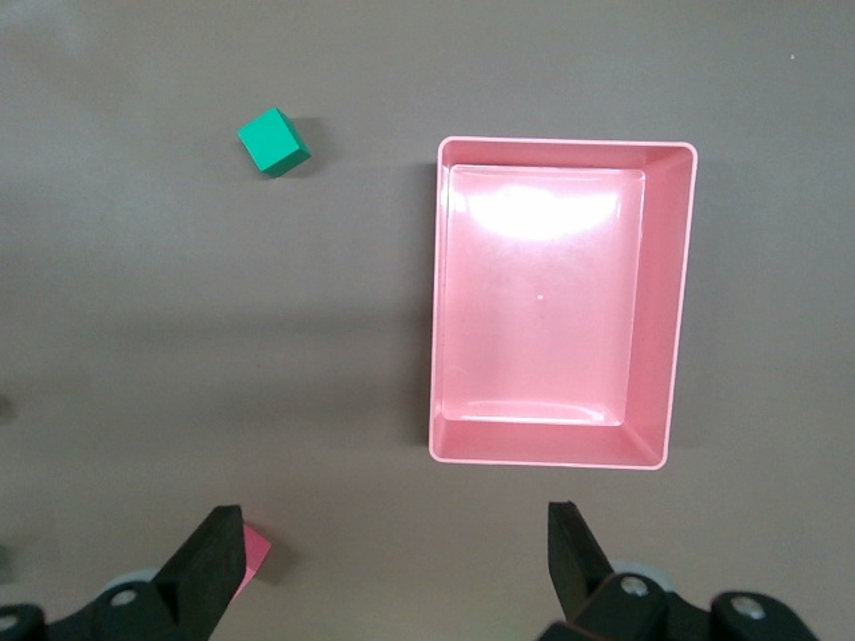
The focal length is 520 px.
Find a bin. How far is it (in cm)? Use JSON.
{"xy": [668, 309], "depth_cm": 52.7}
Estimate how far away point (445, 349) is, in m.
0.618
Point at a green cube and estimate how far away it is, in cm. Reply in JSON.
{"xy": [273, 140], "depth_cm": 53.4}
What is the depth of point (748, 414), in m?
0.613
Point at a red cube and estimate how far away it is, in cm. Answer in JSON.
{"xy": [255, 556], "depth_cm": 63.4}
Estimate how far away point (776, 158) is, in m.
0.565
